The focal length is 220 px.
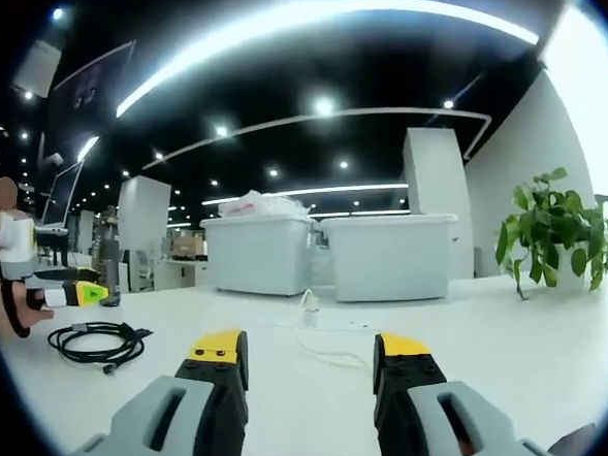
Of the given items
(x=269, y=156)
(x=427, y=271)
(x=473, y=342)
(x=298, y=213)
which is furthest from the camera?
(x=269, y=156)

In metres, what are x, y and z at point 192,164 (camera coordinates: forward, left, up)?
(4.412, 2.581, 1.453)

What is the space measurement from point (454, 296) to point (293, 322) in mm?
474

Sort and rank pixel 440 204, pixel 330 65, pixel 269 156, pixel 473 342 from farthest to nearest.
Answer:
pixel 269 156, pixel 440 204, pixel 330 65, pixel 473 342

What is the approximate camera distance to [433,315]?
38.4 centimetres

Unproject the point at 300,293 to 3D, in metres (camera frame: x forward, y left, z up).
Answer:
(0.773, 0.013, -0.239)

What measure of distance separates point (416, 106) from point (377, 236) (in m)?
2.76

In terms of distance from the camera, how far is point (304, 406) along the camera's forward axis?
0.15 metres

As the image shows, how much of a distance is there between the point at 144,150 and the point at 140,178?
89.6cm

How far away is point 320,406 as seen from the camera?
148 mm

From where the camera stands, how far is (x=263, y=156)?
13.926 ft

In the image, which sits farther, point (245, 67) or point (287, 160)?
point (287, 160)

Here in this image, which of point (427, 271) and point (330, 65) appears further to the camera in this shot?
point (330, 65)

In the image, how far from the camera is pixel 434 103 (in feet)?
7.41

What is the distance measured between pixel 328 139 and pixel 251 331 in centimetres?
375.3

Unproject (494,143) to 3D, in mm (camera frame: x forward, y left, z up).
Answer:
(2215, -2935, 1330)

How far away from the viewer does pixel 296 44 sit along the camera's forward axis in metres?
1.72

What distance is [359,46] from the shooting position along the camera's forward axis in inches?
65.58

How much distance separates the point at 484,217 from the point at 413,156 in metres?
1.78

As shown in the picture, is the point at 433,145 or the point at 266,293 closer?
the point at 266,293

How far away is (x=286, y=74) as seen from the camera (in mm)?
2181

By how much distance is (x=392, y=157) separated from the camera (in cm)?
396.3

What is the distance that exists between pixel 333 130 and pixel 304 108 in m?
0.76
